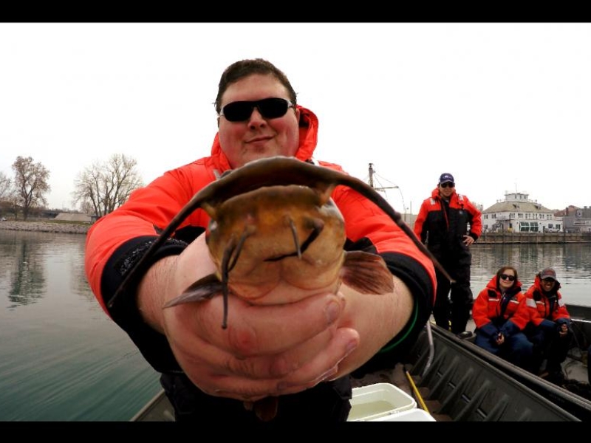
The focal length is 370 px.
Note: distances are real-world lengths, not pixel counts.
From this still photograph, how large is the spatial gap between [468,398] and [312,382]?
5.09m

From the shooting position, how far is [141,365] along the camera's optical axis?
9.36 m

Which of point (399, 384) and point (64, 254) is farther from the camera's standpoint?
point (64, 254)

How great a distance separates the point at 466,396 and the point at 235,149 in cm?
502

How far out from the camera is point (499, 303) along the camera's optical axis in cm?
691

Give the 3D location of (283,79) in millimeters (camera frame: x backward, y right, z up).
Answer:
(-2065, -70, 802)

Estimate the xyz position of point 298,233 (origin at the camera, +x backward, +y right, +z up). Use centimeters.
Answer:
(-75, 0, -2)

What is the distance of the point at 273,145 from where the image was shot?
79.3 inches

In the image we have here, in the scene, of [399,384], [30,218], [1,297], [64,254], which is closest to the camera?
[399,384]

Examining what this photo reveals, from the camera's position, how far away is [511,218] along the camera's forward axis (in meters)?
71.8

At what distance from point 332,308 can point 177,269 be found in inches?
17.4

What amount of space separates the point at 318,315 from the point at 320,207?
282mm

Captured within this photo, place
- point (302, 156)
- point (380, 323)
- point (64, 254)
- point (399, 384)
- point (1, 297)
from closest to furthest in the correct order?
point (380, 323) < point (302, 156) < point (399, 384) < point (1, 297) < point (64, 254)

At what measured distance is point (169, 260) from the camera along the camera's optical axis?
1143mm

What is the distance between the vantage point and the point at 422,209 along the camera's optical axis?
7363 millimetres

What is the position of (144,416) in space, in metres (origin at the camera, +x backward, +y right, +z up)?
(-4.53, -1.89, -2.43)

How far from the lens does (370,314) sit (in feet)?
3.83

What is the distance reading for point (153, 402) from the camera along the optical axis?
4.77 metres

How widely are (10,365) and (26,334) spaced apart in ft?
8.58

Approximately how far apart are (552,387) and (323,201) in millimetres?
4600

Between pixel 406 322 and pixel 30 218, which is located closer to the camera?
pixel 406 322

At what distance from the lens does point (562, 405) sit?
3.81 meters

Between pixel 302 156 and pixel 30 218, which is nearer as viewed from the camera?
pixel 302 156
